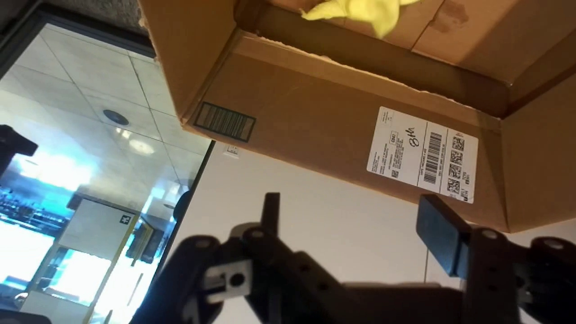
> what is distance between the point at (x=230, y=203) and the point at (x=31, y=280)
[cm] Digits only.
514.2
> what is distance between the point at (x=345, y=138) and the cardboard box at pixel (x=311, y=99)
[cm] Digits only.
7.3
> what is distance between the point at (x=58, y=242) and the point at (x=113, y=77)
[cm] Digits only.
394.8
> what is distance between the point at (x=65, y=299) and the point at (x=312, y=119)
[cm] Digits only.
589.8
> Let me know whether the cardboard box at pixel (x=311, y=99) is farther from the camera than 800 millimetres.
No.
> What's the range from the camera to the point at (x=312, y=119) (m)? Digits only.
0.449
